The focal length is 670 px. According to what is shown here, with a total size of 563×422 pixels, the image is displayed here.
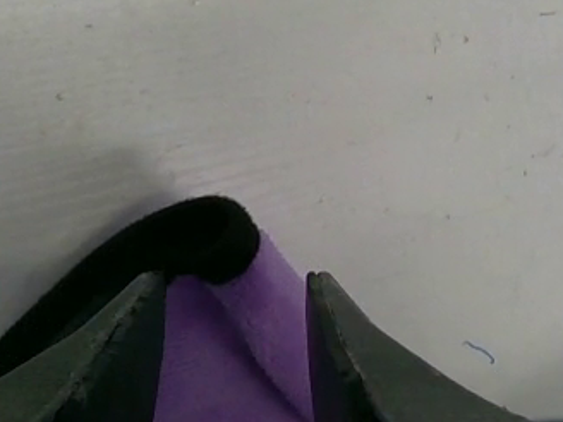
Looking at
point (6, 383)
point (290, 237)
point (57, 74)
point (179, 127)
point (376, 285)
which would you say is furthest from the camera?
point (376, 285)

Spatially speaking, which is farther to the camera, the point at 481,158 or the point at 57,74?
the point at 481,158

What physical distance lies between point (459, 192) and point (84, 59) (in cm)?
15.4

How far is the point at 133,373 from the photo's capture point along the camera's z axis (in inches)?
4.29

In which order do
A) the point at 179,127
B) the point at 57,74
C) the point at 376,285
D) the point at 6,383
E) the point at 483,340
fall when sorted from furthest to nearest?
1. the point at 483,340
2. the point at 376,285
3. the point at 179,127
4. the point at 57,74
5. the point at 6,383

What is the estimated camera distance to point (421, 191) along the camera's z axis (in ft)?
0.832

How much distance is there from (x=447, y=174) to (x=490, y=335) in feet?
0.265

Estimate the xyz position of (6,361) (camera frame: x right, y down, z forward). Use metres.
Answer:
(-0.073, 0.040, 0.179)

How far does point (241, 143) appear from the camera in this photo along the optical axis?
0.684 feet

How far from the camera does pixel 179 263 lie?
0.629ft

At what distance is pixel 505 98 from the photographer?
0.268 meters

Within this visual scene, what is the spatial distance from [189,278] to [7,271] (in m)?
0.050

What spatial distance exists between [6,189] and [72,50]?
0.041m

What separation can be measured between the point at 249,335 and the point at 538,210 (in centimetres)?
15.7

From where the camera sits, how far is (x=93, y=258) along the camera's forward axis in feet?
0.623

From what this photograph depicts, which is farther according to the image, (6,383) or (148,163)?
(148,163)

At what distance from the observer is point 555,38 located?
276mm

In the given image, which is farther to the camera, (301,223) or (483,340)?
(483,340)

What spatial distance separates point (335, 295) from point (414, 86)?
0.135 m

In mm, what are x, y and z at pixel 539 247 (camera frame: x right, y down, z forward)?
(115, 16, 299)

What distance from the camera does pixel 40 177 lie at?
0.179 meters

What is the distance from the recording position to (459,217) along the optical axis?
10.54 inches

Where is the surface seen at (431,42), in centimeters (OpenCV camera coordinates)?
(5.5, -6.2, 24.1)
